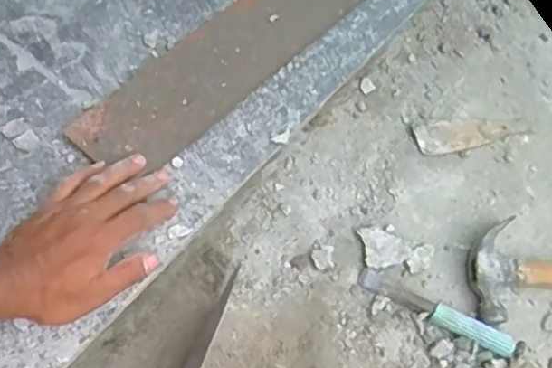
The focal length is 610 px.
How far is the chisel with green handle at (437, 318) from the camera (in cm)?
58.7
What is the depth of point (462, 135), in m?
0.685
